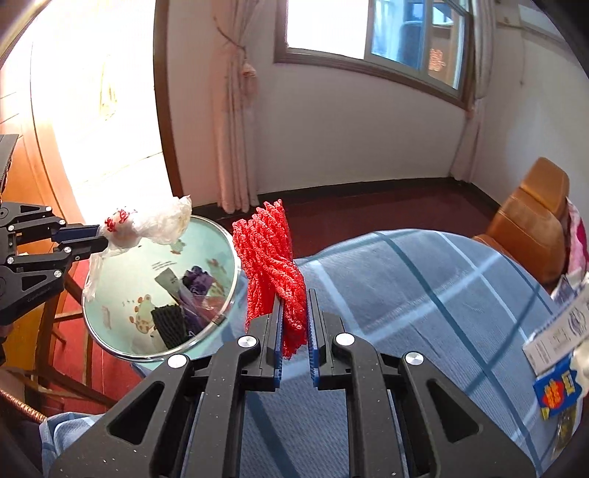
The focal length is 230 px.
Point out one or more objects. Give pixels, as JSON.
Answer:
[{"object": "bin", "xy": [110, 346]}, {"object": "printed box", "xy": [555, 334]}, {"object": "window", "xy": [375, 33]}]

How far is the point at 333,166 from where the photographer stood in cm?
136.3

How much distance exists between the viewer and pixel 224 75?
0.72m

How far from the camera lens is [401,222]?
1407 millimetres

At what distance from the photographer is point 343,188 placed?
4.913 ft

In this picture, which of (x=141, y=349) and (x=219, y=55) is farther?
(x=219, y=55)

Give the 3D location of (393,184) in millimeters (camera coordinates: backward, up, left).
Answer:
(-1652, 451, -818)

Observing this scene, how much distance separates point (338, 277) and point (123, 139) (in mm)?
2817

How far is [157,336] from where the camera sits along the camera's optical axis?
0.30 m

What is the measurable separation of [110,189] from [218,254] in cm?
228.9

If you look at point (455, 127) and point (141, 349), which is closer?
point (141, 349)

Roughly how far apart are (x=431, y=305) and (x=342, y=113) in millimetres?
1245

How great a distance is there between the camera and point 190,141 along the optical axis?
3.059ft

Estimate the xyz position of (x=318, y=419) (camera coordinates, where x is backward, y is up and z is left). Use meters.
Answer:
(-0.126, -0.130, -0.020)

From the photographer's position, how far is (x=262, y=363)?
69 millimetres

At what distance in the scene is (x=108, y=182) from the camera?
72.19 inches

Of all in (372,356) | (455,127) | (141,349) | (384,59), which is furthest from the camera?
(455,127)

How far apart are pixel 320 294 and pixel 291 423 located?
120mm
